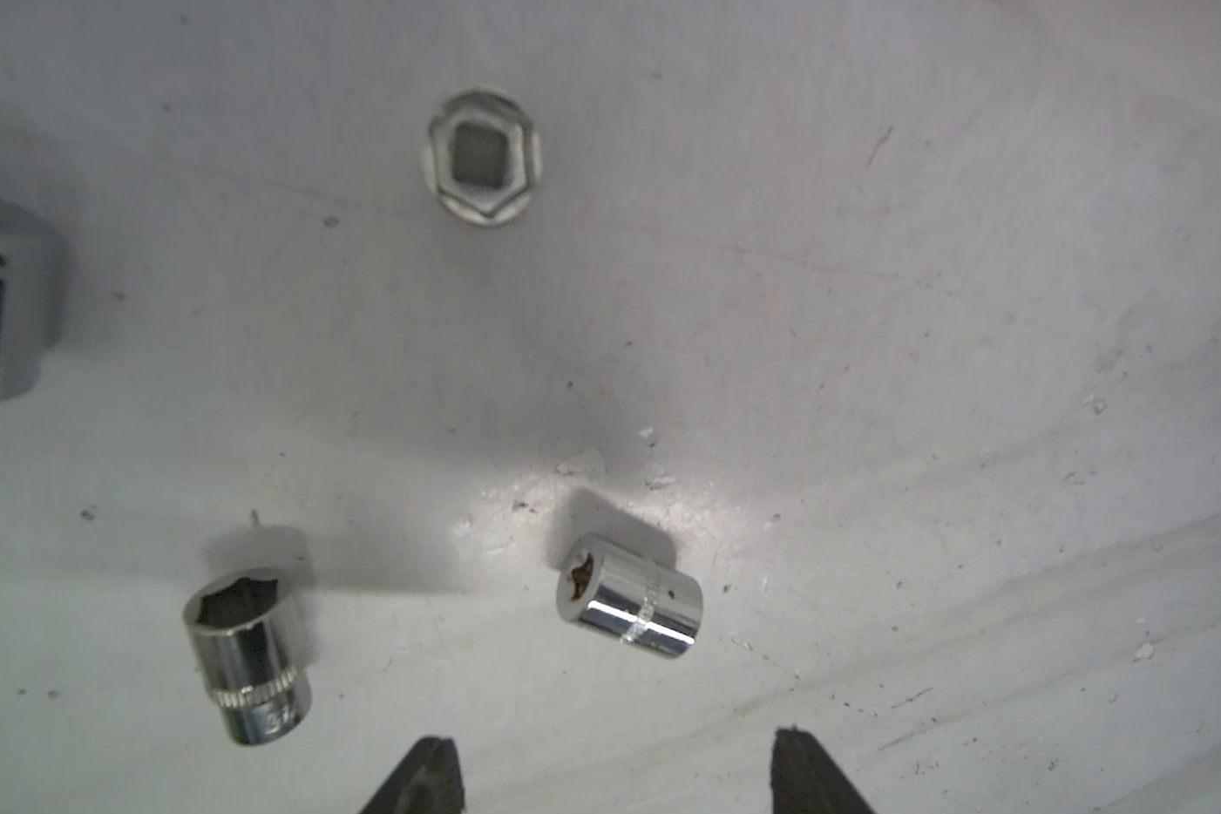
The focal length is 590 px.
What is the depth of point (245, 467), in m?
0.098
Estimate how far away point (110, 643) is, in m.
0.104
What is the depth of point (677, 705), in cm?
14.8
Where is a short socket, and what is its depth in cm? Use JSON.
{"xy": [242, 616], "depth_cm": 9.6}
